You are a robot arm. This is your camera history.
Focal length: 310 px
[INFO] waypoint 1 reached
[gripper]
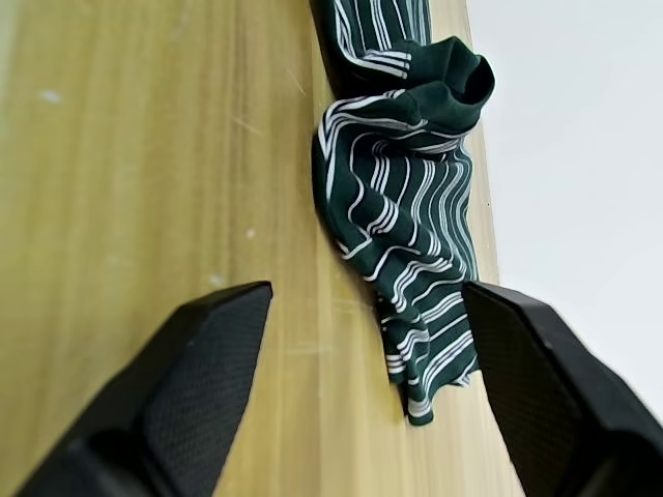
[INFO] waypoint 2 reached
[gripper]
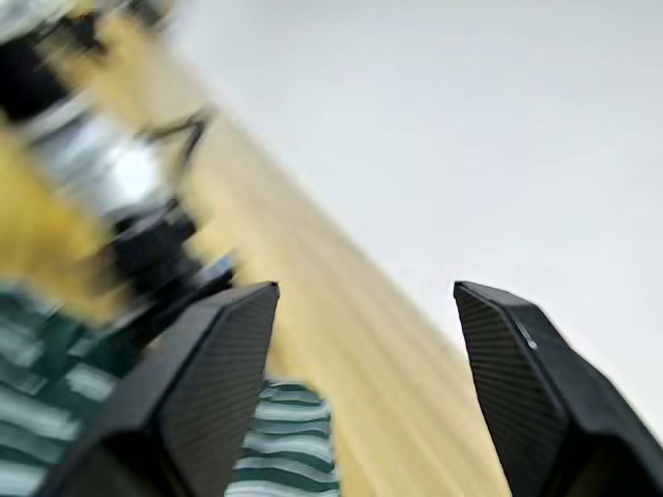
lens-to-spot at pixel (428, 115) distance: 718 mm.
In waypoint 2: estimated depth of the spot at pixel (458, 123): 690 mm.
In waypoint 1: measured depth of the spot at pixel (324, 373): 178 mm.
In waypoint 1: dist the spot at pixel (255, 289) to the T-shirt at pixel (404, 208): 157 mm.
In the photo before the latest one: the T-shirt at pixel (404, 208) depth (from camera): 221 mm.
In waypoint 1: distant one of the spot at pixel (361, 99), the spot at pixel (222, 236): The spot at pixel (361, 99).
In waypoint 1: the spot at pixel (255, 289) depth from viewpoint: 91 mm.
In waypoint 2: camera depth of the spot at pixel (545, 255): 608 mm.
